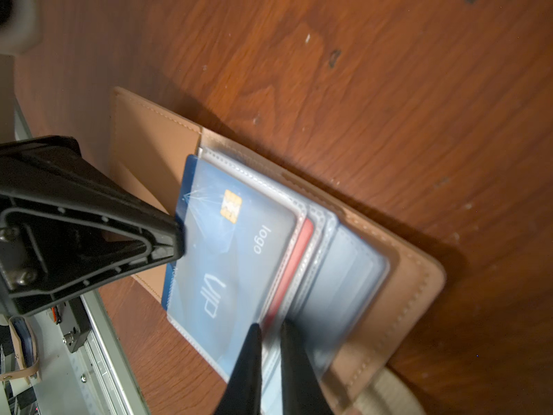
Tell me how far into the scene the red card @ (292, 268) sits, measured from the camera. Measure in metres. 0.090 m
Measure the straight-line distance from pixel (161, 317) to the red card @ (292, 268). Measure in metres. 0.125 m
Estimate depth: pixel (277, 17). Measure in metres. 0.083 m
